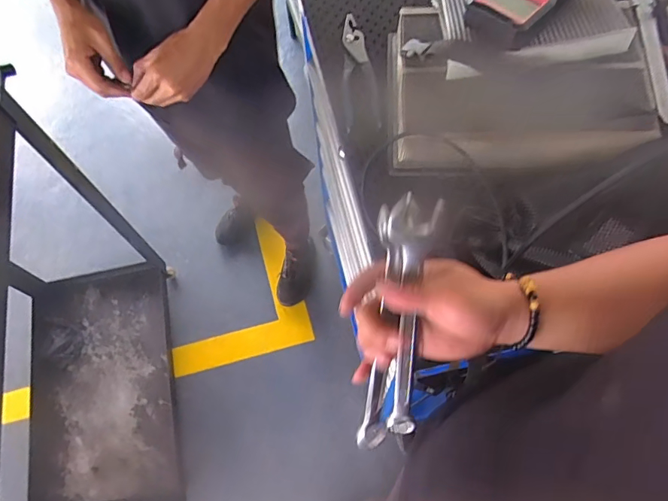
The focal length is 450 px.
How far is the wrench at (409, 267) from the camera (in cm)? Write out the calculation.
Edge pixels: (418, 203), (388, 429)
Actual size parallel to the image plane ≈ 19.8 cm
Size in the image = √((418 - 388)² + (429 - 203)²) = 228 px
Distance = focal length × actual size / size in the image = 450 × 19.8 / 228 = 39.1 cm
